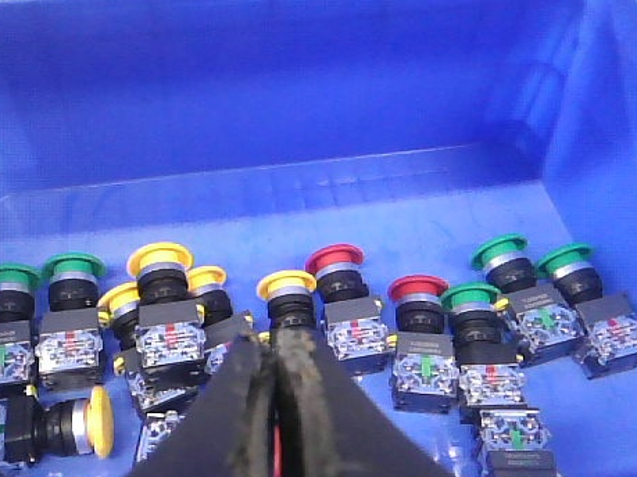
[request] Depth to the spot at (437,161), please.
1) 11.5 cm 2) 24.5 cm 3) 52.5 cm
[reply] 3
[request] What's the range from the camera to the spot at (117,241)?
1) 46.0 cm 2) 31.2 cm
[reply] 1
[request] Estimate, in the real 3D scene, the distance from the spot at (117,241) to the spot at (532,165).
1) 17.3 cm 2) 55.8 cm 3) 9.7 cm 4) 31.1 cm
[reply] 4
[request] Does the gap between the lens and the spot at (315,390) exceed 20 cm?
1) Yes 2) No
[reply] 2
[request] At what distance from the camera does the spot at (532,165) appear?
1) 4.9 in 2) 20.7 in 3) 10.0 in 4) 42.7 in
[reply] 2
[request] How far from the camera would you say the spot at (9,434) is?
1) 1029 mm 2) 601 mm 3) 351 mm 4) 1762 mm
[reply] 3
